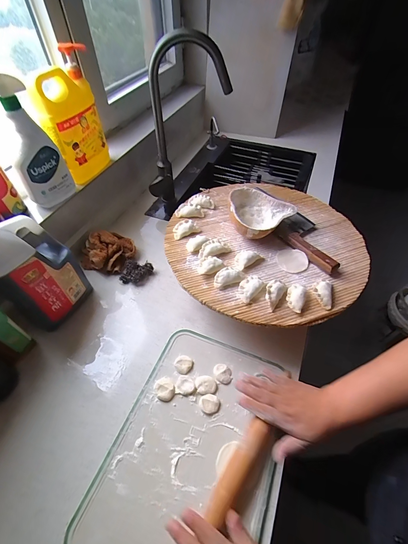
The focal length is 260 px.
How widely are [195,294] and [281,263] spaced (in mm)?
184

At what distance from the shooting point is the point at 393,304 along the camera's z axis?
128.0cm

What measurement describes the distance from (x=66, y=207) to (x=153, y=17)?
0.869 meters

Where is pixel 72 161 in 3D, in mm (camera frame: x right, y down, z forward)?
(-316, -265, 638)

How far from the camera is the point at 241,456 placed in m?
0.393

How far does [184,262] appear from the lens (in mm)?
533

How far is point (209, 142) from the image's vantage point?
1.127 meters

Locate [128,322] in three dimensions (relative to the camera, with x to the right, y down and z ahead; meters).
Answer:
(-0.166, 0.113, 0.586)

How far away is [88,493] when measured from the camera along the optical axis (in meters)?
0.396

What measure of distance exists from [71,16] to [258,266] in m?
0.749

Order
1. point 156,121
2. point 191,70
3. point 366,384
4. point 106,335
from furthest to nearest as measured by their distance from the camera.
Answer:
point 191,70 > point 156,121 > point 106,335 > point 366,384

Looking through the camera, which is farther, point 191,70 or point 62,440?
point 191,70

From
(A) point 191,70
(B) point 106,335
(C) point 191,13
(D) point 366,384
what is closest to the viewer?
(D) point 366,384

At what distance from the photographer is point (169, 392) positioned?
0.476m

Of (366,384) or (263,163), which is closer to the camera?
(366,384)

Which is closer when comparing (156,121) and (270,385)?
(270,385)

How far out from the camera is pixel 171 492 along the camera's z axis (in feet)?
1.301

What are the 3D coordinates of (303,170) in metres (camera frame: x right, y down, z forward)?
(0.413, -0.425, 1.103)

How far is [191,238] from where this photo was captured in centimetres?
56.5

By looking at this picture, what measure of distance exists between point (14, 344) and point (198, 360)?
0.347 meters

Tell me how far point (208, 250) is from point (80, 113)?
45.2 cm

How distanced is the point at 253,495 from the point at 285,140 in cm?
116.7

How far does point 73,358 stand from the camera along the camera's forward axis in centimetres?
53.0
